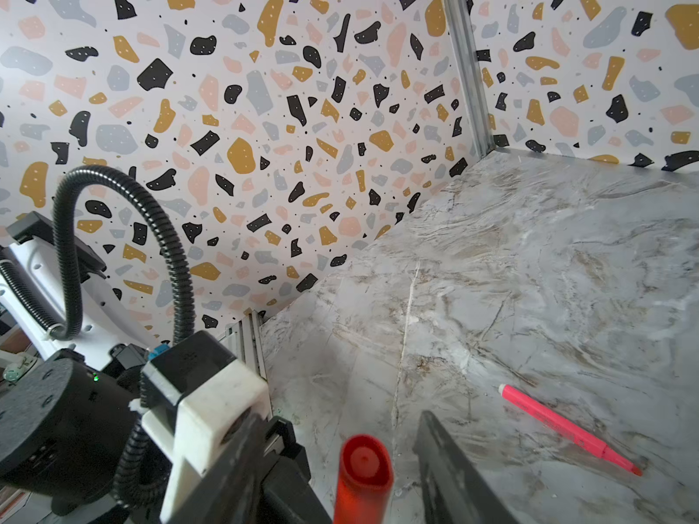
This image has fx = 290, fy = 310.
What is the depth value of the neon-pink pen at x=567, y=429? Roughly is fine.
300mm
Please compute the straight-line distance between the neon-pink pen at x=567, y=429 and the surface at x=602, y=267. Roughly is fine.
226mm
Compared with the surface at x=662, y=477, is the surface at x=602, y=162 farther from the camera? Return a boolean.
true
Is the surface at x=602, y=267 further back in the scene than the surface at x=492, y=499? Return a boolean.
true
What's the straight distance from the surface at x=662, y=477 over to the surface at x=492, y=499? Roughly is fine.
333mm
